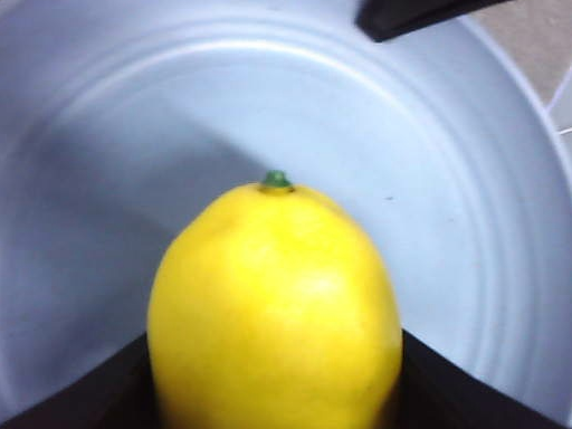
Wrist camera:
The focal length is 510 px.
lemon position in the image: x=274, y=339
